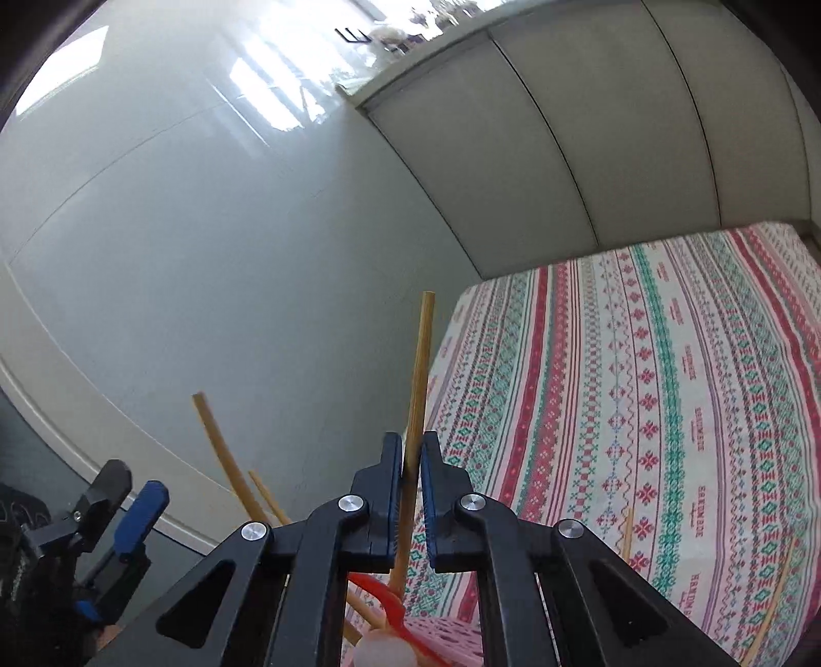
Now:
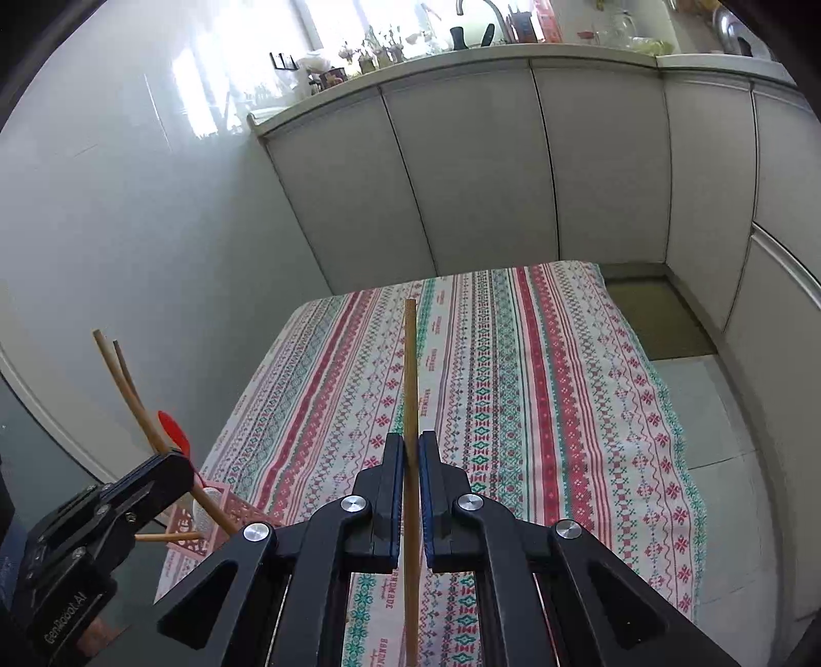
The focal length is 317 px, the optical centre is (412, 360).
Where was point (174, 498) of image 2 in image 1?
on the gripper
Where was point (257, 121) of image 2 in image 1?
[349, 91]
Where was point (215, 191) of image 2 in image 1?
[321, 168]
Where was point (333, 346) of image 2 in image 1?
[540, 346]
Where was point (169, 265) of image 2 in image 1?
[279, 259]
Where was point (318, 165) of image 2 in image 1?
[439, 128]
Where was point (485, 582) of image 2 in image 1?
on the gripper
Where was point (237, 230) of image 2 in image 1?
[360, 209]
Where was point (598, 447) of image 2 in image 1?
out of view
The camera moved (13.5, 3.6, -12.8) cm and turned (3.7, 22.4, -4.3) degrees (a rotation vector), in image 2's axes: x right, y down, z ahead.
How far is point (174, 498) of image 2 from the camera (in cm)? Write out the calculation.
In image 1: it moves with the camera, so can't triangulate
Estimated depth ≈ 10.0 cm
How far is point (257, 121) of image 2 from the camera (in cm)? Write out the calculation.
In image 1: (349, 91)
Lens distortion: too large to triangulate
Estimated depth ≈ 68.0 cm
